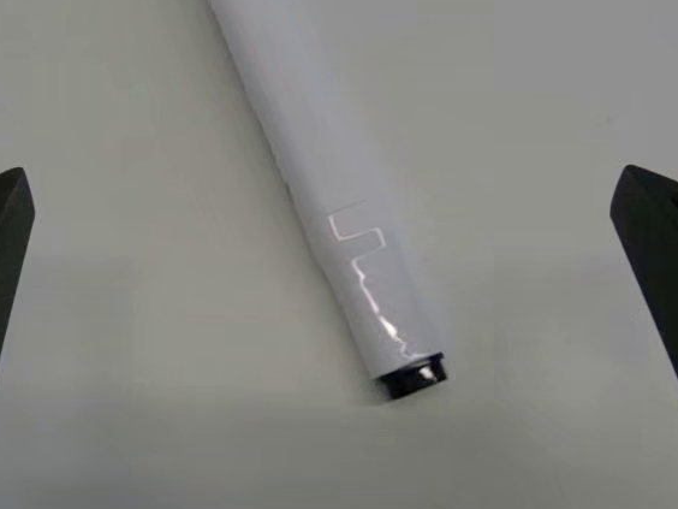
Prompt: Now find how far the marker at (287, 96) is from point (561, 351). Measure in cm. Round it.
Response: 8 centimetres

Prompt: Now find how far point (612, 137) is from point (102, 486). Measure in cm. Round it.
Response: 13 centimetres

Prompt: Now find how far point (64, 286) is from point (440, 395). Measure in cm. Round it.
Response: 8 centimetres

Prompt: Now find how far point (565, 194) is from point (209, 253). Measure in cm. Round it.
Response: 8 centimetres

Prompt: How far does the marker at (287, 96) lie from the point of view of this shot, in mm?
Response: 169 millimetres

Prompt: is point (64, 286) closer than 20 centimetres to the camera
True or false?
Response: true

